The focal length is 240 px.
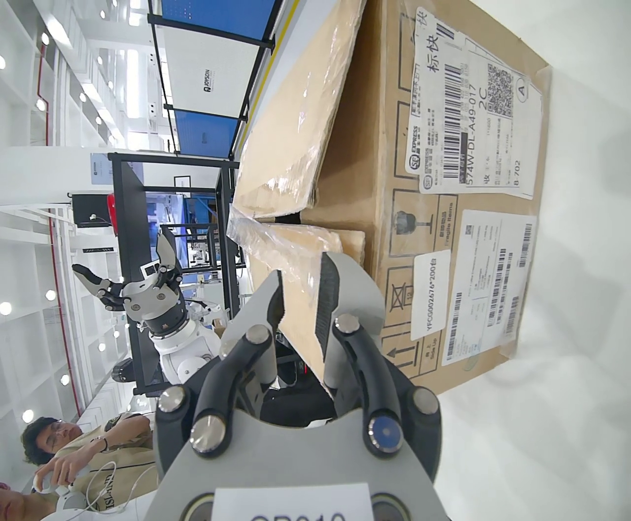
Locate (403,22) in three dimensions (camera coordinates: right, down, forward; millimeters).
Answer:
(42, -104, 95)

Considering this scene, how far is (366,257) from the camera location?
0.408ft

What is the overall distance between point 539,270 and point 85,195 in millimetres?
4072

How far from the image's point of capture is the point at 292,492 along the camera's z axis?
56 millimetres

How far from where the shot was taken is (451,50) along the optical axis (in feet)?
0.354

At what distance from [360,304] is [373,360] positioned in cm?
2.3

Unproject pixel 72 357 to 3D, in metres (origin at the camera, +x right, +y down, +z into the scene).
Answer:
(-4.343, 1.762, 4.226)

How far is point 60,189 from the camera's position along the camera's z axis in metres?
2.821

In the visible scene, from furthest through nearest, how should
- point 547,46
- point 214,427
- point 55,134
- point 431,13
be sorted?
point 55,134 → point 547,46 → point 431,13 → point 214,427

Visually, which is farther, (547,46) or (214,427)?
(547,46)

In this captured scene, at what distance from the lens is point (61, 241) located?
157.95 inches

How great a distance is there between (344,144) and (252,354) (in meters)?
0.114

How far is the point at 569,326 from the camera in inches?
6.40

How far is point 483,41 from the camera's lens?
0.115 meters

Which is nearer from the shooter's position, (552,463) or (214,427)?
(214,427)

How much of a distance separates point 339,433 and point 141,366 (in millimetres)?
912

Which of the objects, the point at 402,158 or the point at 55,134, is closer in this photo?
the point at 402,158

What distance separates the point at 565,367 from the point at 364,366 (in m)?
0.208

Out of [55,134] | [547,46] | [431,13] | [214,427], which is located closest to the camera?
[214,427]

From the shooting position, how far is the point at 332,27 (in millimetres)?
117

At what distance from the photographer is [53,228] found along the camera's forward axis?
3.935m

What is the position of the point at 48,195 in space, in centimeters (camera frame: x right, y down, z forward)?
(-323.9, -82.9, 278.7)

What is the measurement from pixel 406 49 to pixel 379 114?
32 mm
